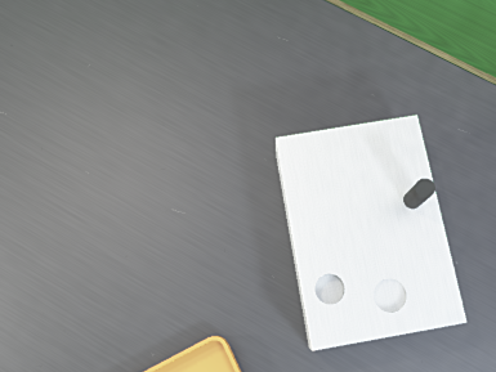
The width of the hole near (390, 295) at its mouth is 20 millimetres.
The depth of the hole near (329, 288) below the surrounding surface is 12 millimetres.
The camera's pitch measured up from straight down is 13 deg.
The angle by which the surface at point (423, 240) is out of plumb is 90 deg.
